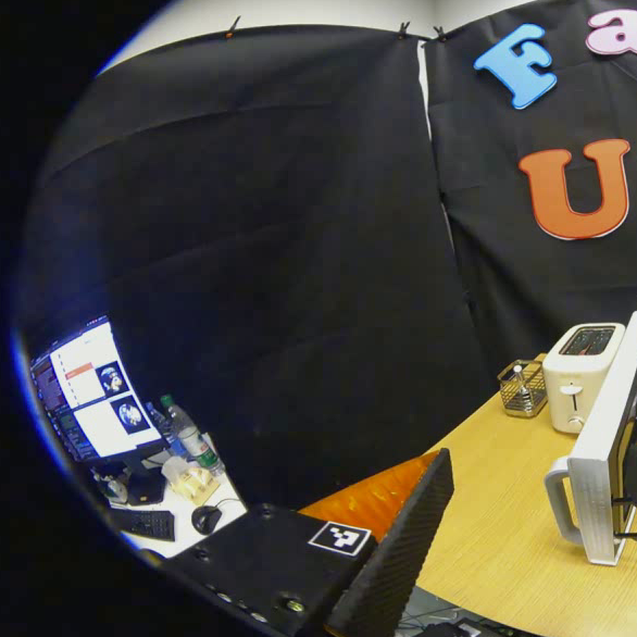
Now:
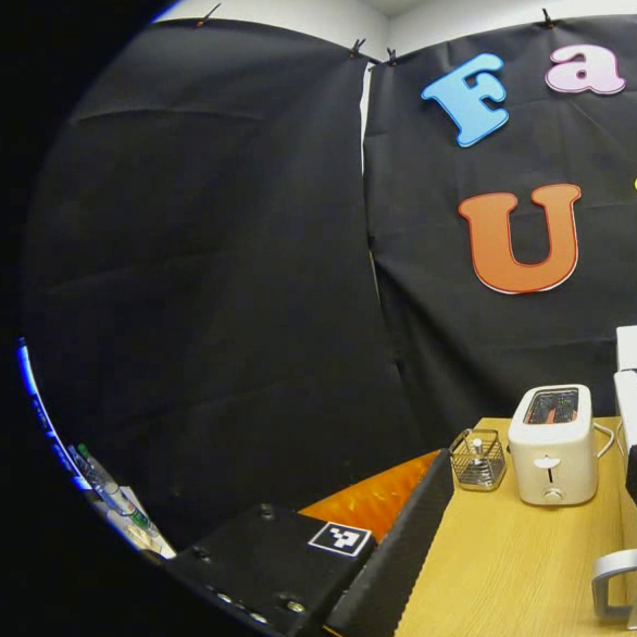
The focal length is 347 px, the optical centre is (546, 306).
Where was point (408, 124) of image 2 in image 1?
[466, 92]
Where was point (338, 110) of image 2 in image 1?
[398, 86]
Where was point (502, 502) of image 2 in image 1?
[538, 428]
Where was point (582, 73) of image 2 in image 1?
[620, 36]
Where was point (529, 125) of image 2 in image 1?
[577, 86]
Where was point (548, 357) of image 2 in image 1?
[602, 298]
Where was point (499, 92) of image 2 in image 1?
[545, 58]
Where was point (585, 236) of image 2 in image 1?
[635, 187]
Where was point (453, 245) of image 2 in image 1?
[516, 197]
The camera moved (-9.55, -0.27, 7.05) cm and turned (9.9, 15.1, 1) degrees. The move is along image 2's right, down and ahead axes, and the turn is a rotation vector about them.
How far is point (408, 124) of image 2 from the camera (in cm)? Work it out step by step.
In image 1: (466, 92)
Lens distortion: too large to triangulate
Estimated depth ≈ 79.4 cm
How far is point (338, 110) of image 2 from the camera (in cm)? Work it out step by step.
In image 1: (398, 86)
Lens distortion: too large to triangulate
Estimated depth ≈ 66.7 cm
